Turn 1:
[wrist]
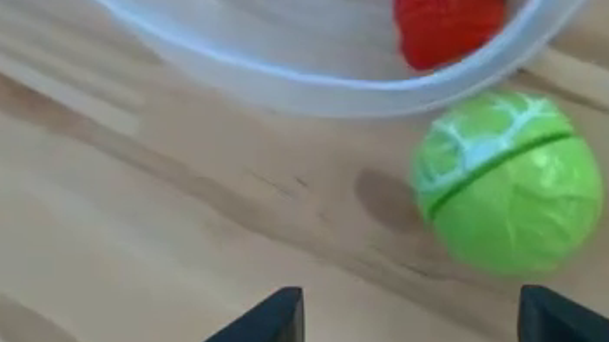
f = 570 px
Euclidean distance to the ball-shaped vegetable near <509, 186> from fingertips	2in
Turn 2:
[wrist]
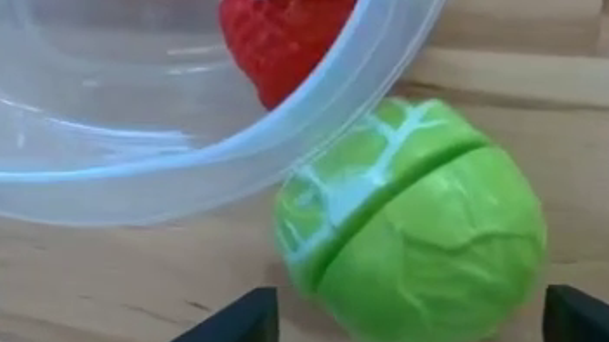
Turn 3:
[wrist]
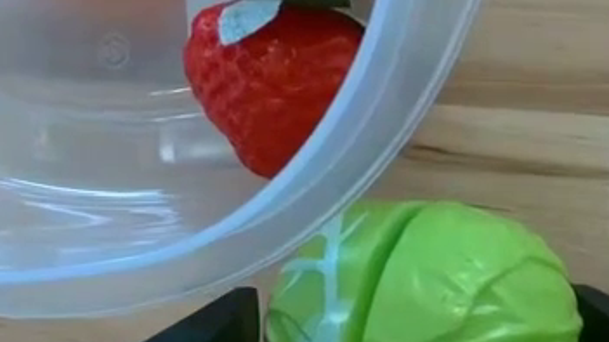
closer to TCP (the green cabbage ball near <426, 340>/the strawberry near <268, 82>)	the green cabbage ball
